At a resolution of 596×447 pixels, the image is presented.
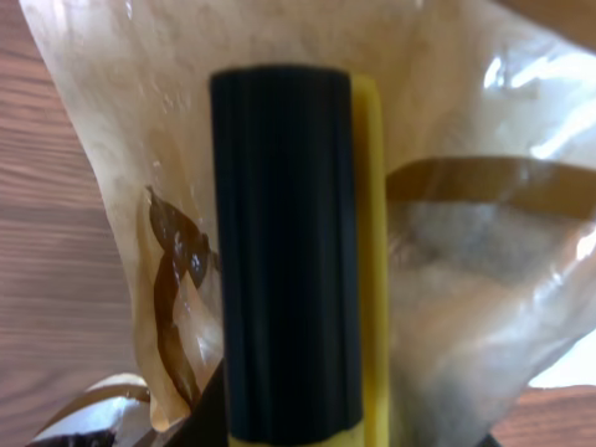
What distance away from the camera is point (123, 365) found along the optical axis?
8.93 inches

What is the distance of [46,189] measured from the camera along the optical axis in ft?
0.653

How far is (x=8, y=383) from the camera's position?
22.5cm

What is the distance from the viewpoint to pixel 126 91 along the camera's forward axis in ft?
0.623

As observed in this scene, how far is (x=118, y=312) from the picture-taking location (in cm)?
21.8

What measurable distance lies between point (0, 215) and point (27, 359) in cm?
7.9

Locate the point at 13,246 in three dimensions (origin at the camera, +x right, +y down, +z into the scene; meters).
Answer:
(-0.139, 0.011, 0.205)

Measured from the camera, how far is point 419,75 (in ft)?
0.637

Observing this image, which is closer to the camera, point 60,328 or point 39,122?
point 39,122

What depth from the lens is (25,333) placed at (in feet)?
0.714

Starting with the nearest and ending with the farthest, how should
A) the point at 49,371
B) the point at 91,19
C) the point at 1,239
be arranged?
the point at 91,19 → the point at 1,239 → the point at 49,371

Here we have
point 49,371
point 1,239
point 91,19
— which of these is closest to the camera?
point 91,19

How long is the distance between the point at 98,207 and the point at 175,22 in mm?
95

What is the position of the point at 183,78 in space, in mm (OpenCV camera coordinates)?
(-52, -66, 188)

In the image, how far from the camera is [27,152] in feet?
0.636

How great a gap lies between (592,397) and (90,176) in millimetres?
336

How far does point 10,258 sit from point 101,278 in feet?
0.141

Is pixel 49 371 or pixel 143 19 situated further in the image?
pixel 49 371

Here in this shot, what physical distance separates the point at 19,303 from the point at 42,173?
0.230ft

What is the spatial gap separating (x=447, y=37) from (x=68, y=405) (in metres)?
0.278

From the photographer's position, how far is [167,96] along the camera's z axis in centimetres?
18.9

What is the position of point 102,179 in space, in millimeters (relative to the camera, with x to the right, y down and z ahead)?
(-93, -21, 199)

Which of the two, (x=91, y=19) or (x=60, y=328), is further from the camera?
(x=60, y=328)
